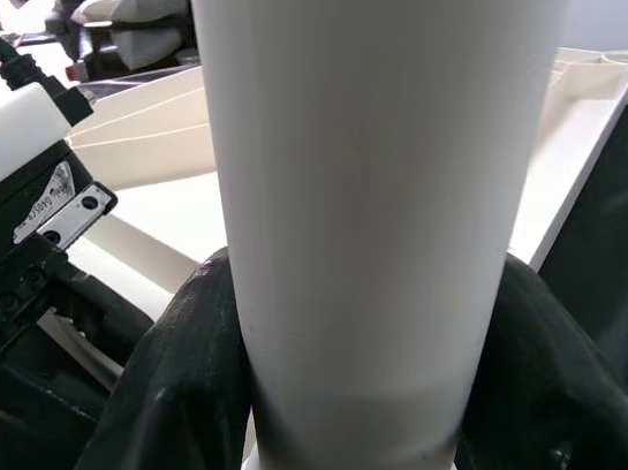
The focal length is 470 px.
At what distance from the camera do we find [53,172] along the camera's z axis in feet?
0.428

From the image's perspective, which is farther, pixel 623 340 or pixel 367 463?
pixel 623 340

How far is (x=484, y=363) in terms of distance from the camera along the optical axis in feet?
0.205

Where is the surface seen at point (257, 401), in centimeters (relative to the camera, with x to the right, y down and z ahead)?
(-0.8, 2.3, 6.6)

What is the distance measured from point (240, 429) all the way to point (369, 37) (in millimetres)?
51

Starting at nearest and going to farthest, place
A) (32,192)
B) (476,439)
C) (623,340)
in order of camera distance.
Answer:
(476,439) < (32,192) < (623,340)

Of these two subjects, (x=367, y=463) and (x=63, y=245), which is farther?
(x=63, y=245)

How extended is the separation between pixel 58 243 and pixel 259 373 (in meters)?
0.110

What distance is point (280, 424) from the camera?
0.065 meters

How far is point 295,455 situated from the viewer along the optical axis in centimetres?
6.7

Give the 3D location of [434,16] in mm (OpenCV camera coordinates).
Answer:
(12, -21, 44)

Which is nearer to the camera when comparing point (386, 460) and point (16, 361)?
point (386, 460)

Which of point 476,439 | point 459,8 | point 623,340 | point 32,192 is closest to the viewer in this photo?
point 459,8

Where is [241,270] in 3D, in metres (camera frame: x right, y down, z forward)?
(-0.009, 0.004, 0.058)

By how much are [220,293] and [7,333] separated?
4.25 inches

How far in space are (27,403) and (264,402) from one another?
116 mm

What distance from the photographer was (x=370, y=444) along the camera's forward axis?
0.062m

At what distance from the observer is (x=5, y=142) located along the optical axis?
0.114m

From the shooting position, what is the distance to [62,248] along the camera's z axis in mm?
147

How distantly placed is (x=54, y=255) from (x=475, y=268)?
0.132 meters

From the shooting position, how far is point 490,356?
6.2cm

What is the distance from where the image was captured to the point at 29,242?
13.3cm

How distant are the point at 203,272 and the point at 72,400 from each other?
0.111 meters
